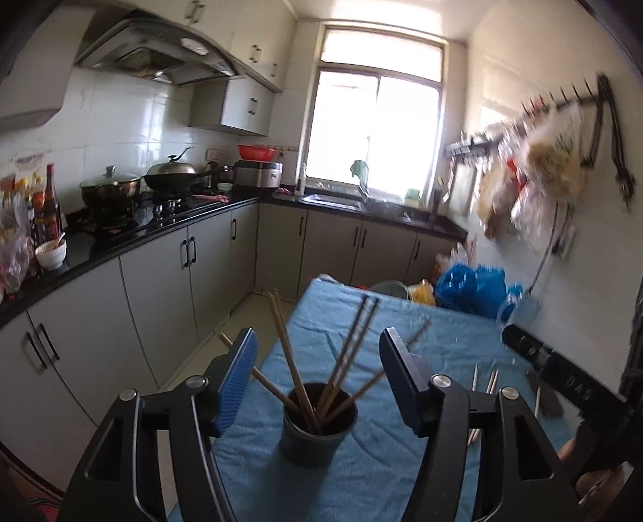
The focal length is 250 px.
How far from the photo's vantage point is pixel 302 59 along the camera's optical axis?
163.1cm

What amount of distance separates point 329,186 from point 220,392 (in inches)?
86.64

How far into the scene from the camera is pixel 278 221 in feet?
5.504

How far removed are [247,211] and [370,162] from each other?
1170 millimetres

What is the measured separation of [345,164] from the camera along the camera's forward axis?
6.740 feet

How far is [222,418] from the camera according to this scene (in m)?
0.068

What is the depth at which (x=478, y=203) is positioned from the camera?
1116mm

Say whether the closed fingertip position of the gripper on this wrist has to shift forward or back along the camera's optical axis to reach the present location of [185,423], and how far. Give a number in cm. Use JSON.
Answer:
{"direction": "back", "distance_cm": 7.5}

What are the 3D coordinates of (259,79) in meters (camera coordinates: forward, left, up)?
(1.418, 0.452, 1.425)

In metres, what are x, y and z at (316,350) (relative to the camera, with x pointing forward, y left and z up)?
(0.463, 0.004, -0.159)

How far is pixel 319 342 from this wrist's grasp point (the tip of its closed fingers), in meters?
0.372

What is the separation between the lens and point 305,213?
5.306 ft

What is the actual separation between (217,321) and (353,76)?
7.561 ft

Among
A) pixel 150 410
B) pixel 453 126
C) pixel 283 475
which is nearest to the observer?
pixel 150 410

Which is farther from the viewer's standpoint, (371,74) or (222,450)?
(371,74)

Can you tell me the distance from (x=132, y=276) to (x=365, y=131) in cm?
202.7

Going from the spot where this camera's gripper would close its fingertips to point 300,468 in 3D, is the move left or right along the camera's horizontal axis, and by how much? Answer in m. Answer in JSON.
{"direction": "left", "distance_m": 0.023}

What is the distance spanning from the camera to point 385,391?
1.265ft

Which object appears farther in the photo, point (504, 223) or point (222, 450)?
point (504, 223)

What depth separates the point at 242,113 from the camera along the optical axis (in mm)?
1469

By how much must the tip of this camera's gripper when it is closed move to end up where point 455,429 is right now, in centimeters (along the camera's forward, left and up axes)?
(-7.8, -4.0, -1.2)

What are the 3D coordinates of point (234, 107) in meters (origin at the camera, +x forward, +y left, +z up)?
(1.347, 0.577, 1.095)

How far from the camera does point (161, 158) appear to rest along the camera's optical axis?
3.977 feet

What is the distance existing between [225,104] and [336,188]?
120.1 centimetres

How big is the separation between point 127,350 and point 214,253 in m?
0.696

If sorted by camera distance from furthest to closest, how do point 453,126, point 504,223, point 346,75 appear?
1. point 346,75
2. point 453,126
3. point 504,223

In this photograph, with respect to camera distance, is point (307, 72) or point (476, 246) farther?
point (307, 72)
